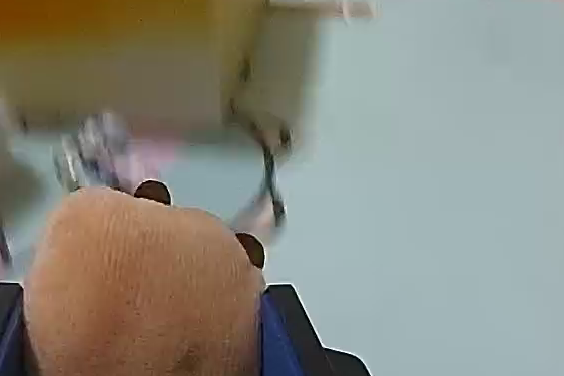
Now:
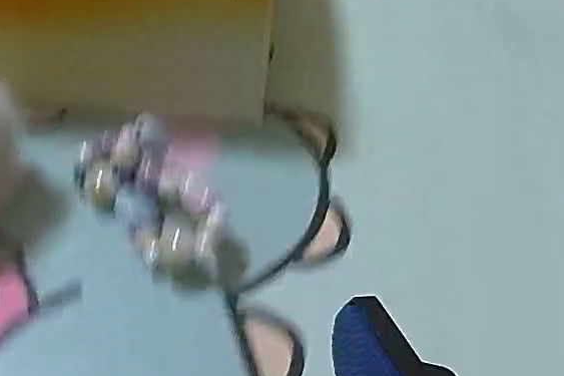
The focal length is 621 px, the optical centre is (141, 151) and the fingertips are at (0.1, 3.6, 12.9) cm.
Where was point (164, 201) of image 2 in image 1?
[117, 183]
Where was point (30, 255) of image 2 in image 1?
[7, 224]
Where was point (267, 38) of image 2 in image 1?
[231, 54]
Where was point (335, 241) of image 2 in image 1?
[268, 228]
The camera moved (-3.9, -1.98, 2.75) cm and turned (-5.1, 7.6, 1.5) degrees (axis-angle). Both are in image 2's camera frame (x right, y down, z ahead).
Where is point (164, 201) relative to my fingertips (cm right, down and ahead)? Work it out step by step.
In image 1: (117, 183)
Lens distortion: small
Without the rotation = (117, 183) rotated by (5.1, -7.6, -1.5) degrees = (34, 129)
Shift in x = 34 - 164 = -130 px
Pixels from centre = 34 - 141 = -107 px
Depth = (focal length · move right - pixels from centre · move ahead) / shift = (621 · (-3.9) - (-107) · 2.75) / (-130) = (-2421.9 - (-294.25)) / (-130) = -2127.65 / (-130) = 16.4 cm
Right of the camera = (x - centre x) · depth / focal length = (164 - 141) · 16.4 / 621 = 0.6 cm
Down from the camera = (y - centre y) · depth / focal length = (201 - 151) · 16.4 / 621 = 1.3 cm
From the fingertips = (right, down, depth) - fingertips = (0.6, 1.3, 16.4) - (0.1, 3.6, 12.9) = (0.5, -2.3, 3.5) cm
Would closing now pinch that exact spot? no
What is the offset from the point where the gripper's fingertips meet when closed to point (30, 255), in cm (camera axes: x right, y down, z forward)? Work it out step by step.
In image 1: (7, 224)
Lens distortion: small
Without the rotation = (7, 224) rotated by (5.1, -7.6, -1.5) degrees = (-80, 175)
Shift in x = -80 - 30 = -110 px
Pixels from centre = -80 - 141 = -221 px
Depth = (focal length · move right - pixels from centre · move ahead) / shift = (621 · (-3.9) - (-221) · 2.75) / (-110) = (-2421.9 - (-607.75)) / (-110) = -1814.15 / (-110) = 16.5 cm
Right of the camera = (x - centre x) · depth / focal length = (30 - 141) · 16.5 / 621 = -2.9 cm
Down from the camera = (y - centre y) · depth / focal length = (255 - 151) · 16.5 / 621 = 2.8 cm
From the fingertips = (right, down, depth) - fingertips = (-2.9, 2.8, 16.5) - (0.1, 3.6, 12.9) = (-3.0, -0.8, 3.6) cm
Would closing now pinch that exact spot? no
